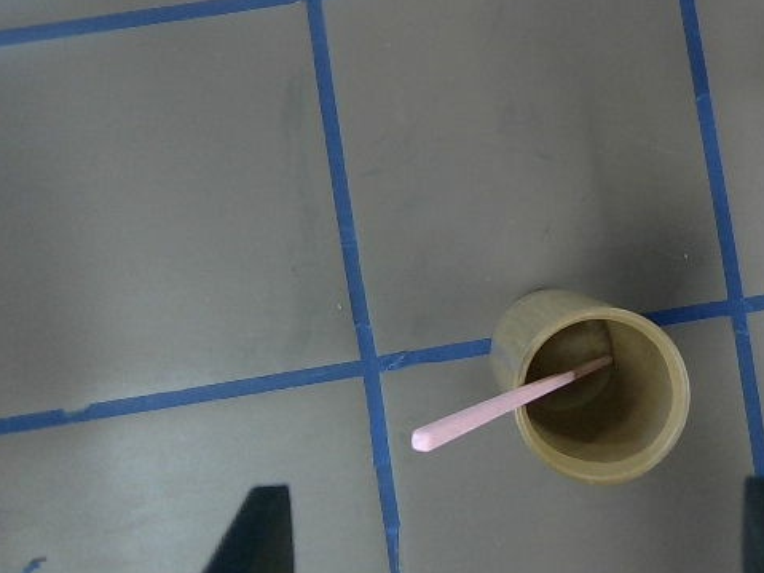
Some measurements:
Compute the lateral displacement of the pink chopstick from the center of the fingertips. No need to be exact.
left by 13 millimeters

Along the tool's pointing axis, how far past the tip is the pink chopstick? No need to be exact.
about 111 millimeters

